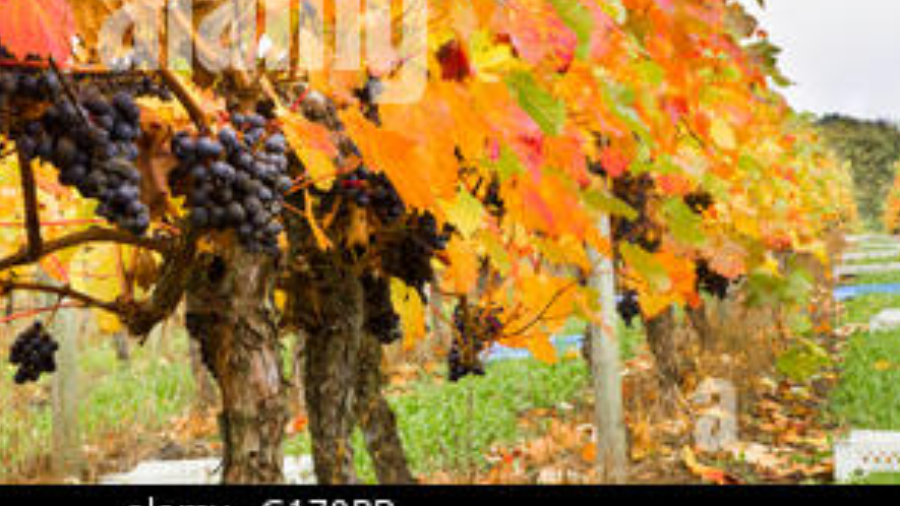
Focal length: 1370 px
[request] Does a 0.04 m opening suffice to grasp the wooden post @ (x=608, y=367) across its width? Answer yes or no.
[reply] no
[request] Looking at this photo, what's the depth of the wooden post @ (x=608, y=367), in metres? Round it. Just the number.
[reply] 3.3
